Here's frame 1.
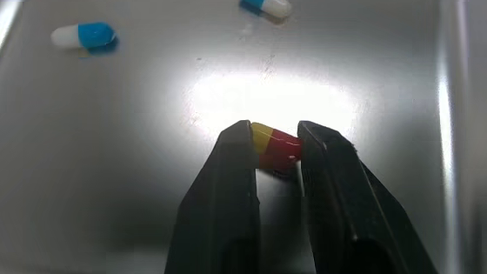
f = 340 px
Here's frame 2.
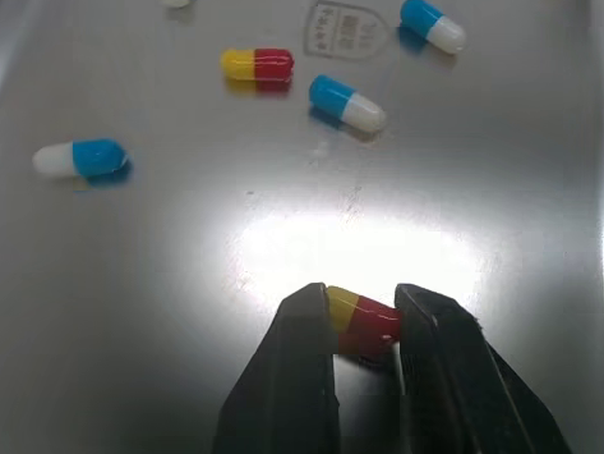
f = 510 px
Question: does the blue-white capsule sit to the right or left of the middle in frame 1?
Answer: Left.

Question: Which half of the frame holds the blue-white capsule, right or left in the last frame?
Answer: Left.

